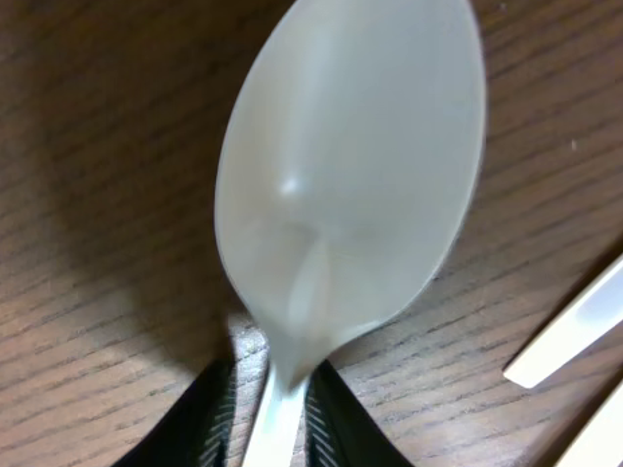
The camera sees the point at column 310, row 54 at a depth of 0.066 meters.
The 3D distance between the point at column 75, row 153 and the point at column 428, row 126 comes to 0.059 meters.
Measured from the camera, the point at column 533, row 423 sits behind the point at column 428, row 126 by 0.034 meters.
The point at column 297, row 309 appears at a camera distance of 0.084 meters.
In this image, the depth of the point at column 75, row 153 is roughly 0.071 meters.
